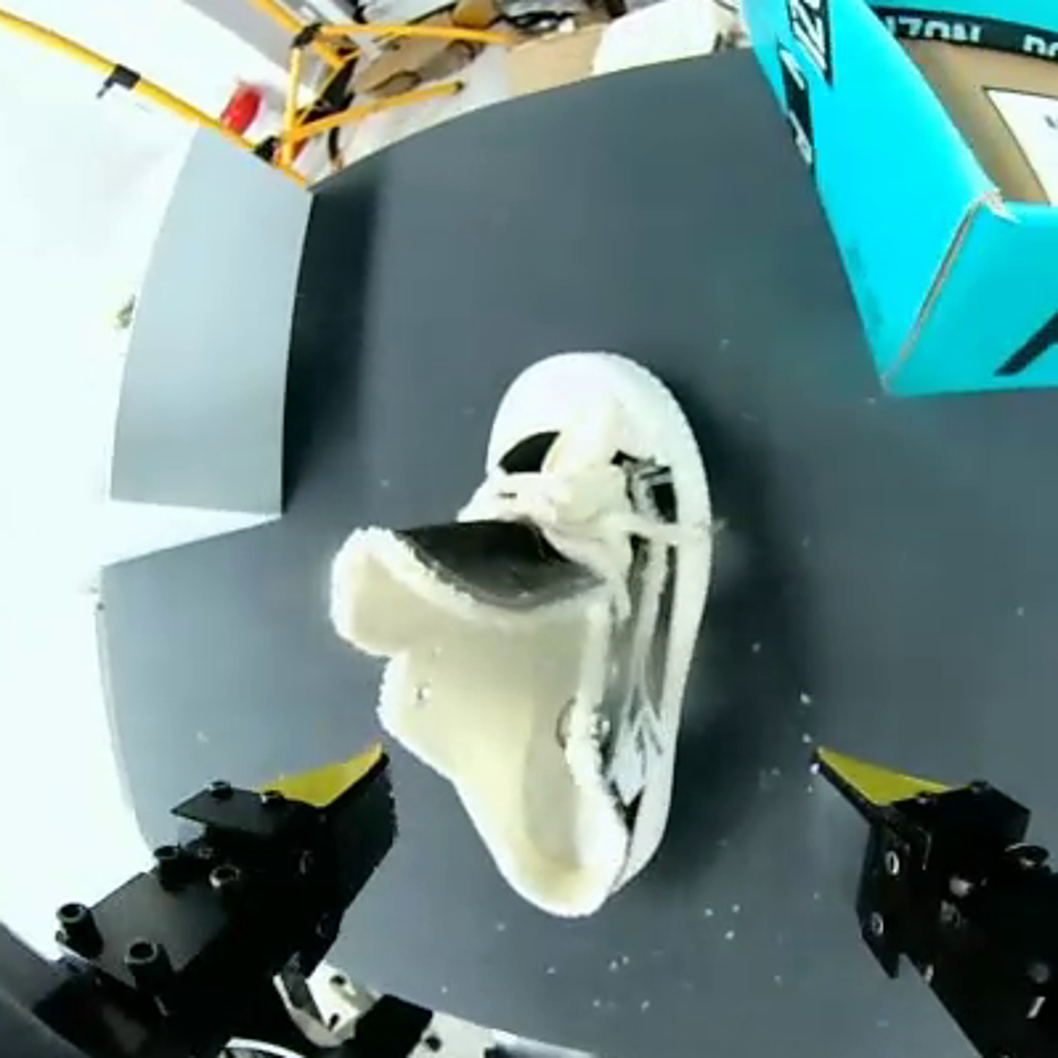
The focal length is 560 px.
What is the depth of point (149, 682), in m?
0.430
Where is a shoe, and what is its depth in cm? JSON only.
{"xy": [552, 611], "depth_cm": 15.6}
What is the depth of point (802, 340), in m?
0.244
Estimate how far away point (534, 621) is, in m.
0.148
